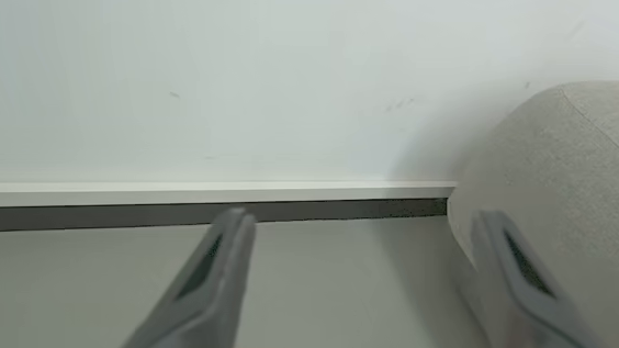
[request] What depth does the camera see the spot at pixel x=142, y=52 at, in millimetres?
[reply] It's about 557 millimetres away.
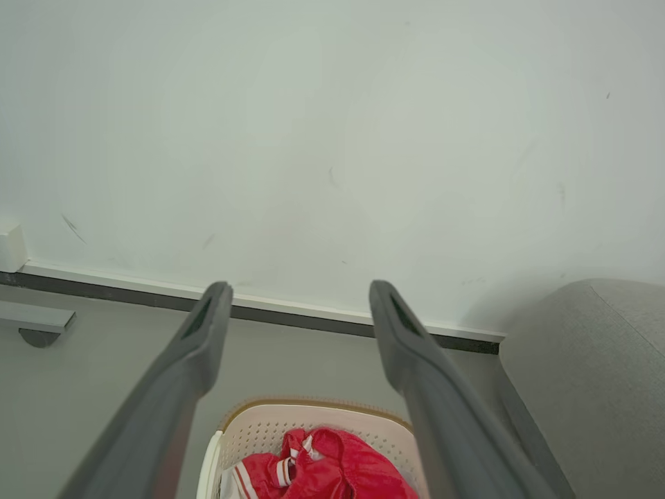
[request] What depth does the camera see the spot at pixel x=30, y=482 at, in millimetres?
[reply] It's about 391 millimetres away.
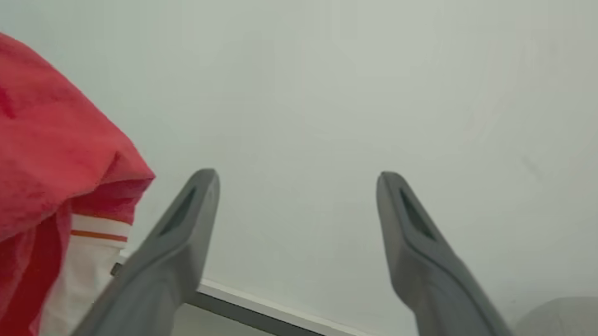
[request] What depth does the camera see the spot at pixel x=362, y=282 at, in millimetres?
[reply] It's about 708 millimetres away.
